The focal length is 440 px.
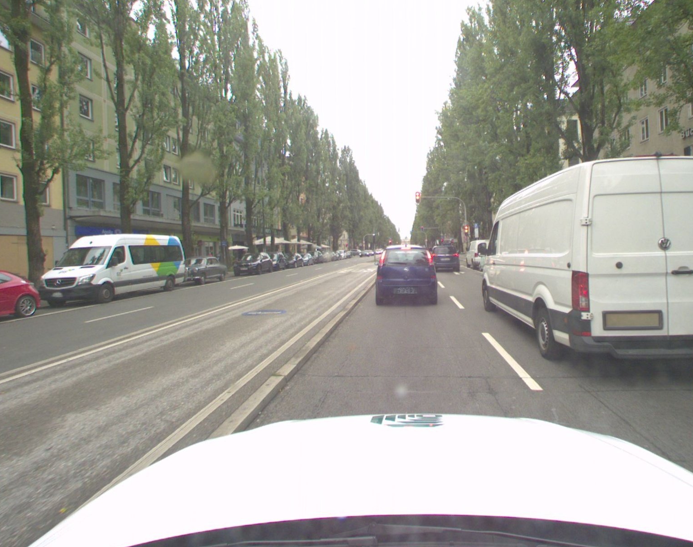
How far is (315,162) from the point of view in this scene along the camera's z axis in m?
76.6

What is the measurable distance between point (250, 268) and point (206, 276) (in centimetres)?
736

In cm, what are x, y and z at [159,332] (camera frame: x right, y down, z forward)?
(-325, 101, 840)

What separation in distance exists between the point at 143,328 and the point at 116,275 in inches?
388

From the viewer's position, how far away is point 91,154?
22.7 m

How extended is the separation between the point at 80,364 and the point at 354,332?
395 centimetres

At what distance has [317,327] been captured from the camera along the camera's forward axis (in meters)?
8.01

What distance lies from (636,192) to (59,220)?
111 feet

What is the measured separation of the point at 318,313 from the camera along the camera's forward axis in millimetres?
9745

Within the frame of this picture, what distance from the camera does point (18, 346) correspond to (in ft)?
28.6

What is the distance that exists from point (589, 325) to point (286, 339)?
14.3 feet

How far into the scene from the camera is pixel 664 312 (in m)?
4.45

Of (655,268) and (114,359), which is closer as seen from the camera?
(655,268)

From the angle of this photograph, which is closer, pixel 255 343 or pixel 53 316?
pixel 255 343

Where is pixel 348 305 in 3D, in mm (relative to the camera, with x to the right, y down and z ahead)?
(131, 770, 11232)

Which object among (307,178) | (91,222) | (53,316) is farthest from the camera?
(307,178)

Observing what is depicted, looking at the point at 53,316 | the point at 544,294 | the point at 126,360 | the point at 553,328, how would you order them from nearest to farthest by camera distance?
1. the point at 553,328
2. the point at 544,294
3. the point at 126,360
4. the point at 53,316

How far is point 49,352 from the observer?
791 centimetres

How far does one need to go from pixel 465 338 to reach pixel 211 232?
156 ft

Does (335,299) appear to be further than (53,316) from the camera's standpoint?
No

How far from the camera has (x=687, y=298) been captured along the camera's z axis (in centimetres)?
442

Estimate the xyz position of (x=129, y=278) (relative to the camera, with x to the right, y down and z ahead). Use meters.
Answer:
(-8.28, 0.15, 18.40)

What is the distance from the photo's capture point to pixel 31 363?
701cm
